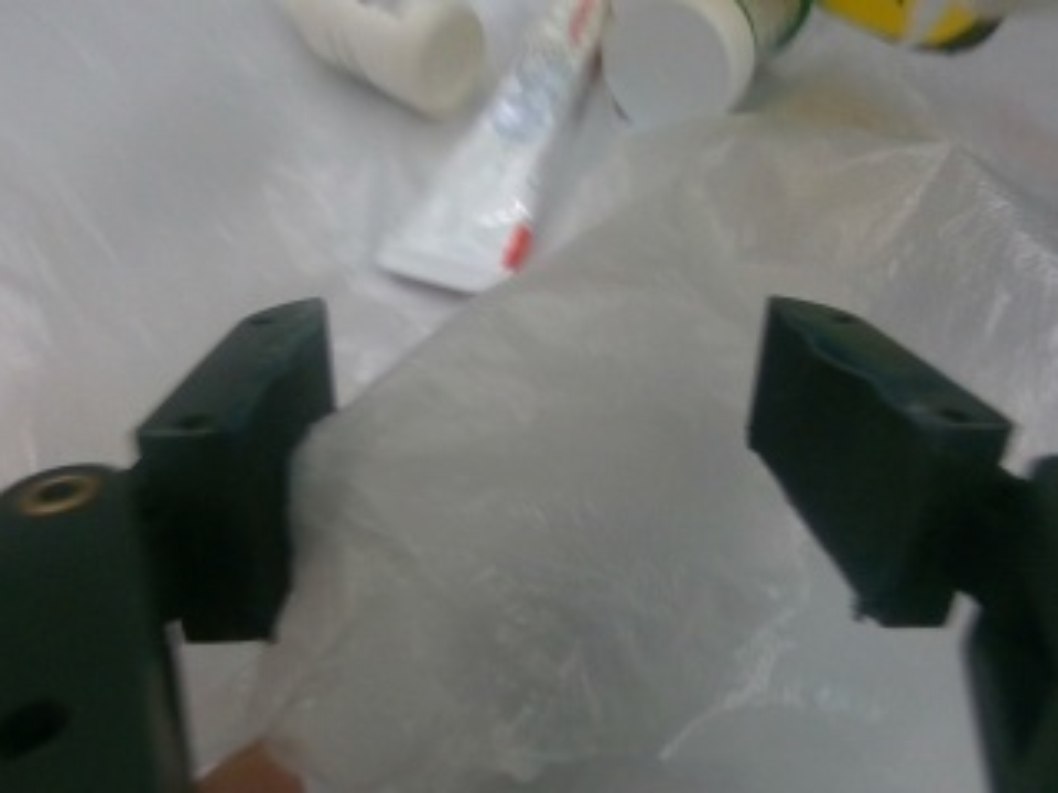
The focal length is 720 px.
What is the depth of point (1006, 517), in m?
0.073
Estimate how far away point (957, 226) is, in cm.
18.0
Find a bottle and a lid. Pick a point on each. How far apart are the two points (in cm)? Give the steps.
Bottle: at (405, 41), depth ≈ 19.9 cm
Lid: at (686, 71), depth ≈ 20.2 cm
Offset in the image plane ≈ 7.9 cm
Depth offset = 20.2 - 19.9 = 0.3 cm
Distance = √(offset in the image plane² + depth offset²) = √(7.9² + 0.3²) = 7.9 cm
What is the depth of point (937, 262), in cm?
17.4
